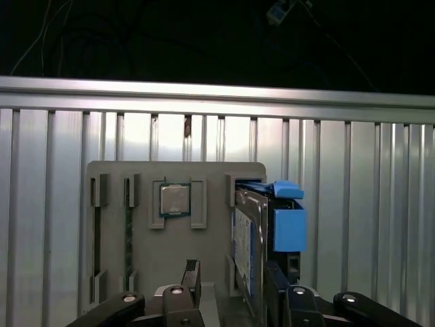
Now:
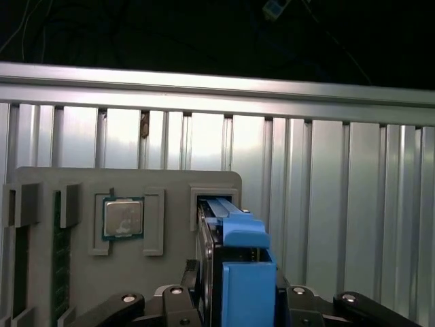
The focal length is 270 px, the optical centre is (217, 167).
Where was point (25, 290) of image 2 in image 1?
[99, 257]
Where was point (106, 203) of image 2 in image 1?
[162, 188]
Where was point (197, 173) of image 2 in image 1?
[230, 164]
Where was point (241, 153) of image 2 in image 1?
[264, 149]
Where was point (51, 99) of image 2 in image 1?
[115, 107]
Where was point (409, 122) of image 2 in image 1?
[399, 121]
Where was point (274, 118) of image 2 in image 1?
[290, 120]
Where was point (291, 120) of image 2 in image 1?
[304, 121]
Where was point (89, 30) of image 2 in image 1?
[104, 38]
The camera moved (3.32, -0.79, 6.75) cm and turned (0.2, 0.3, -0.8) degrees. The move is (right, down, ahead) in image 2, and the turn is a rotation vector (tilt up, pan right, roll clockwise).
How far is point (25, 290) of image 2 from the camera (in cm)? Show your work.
Same point in image 1: (99, 257)
Lens distortion: small
With the camera's turn undone = (99, 257) rotated by (-0.2, -0.3, 0.8) degrees = (96, 257)
Shift in x = 96 - 25 = 71 px
Pixels from centre = 96 - 217 = -121 px
Depth = (focal length * move right - pixels from centre * move ahead) / shift = (270 * 3.32 - (-121) * 6.75) / 71 = (896.4 - (-816.75)) / 71 = 1713.15 / 71 = 24.1 cm
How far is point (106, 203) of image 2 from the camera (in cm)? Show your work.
Same point in image 1: (162, 188)
Lens distortion: small
With the camera's turn undone = (162, 188) rotated by (-0.2, -0.3, 0.8) degrees = (160, 188)
Shift in x = 160 - 106 = 54 px
Pixels from centre = 160 - 217 = -57 px
Depth = (focal length * move right - pixels from centre * move ahead) / shift = (270 * 3.32 - (-57) * 6.75) / 54 = (896.4 - (-384.75)) / 54 = 1281.15 / 54 = 23.7 cm
